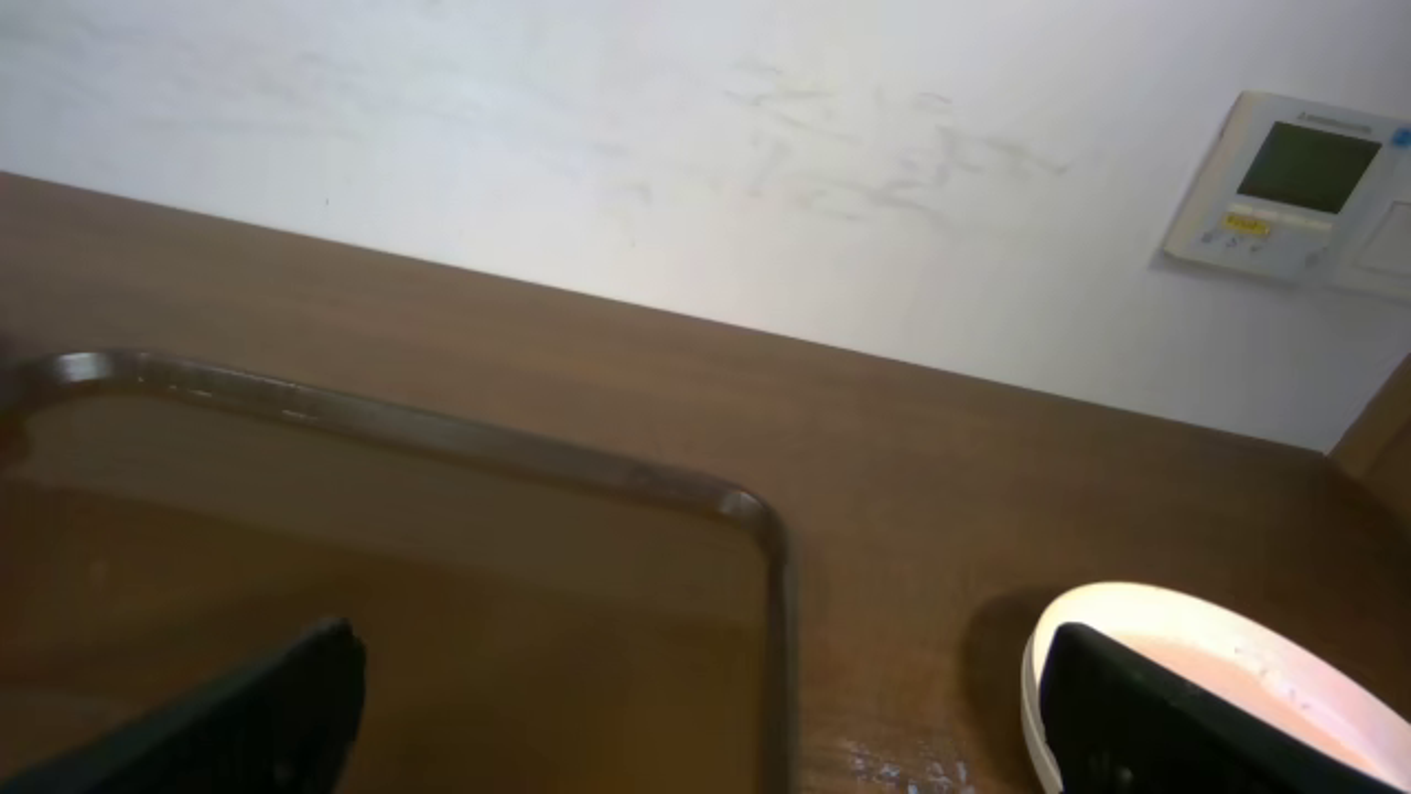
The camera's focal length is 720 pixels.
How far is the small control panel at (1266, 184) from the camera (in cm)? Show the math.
Physical size ~ 13.8 cm
Edge pixels: (1201, 170), (1382, 210)
Size in the image = sqrt((1382 - 1201)**2 + (210 - 170)**2) = 185 px
Distance = focal length * physical size / size in the image = 720 * 13.8 / 185 = 53.7 cm
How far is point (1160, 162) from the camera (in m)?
0.544
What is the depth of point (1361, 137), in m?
0.511
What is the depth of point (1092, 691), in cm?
8.2
